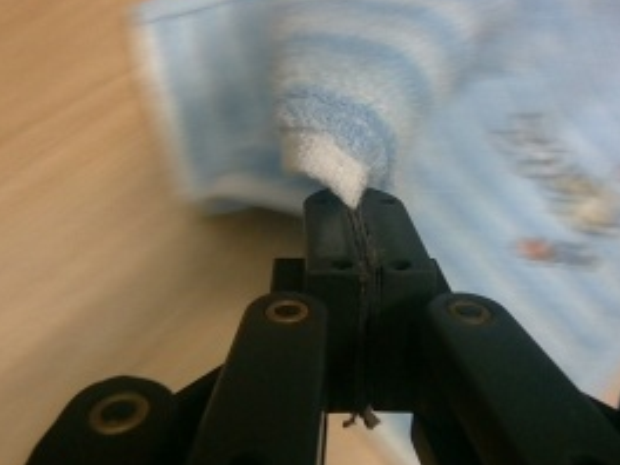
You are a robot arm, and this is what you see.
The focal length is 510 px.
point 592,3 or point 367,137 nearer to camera Point 367,137.
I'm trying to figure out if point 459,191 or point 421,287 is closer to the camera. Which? Point 421,287.
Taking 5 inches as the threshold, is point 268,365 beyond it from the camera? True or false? False.
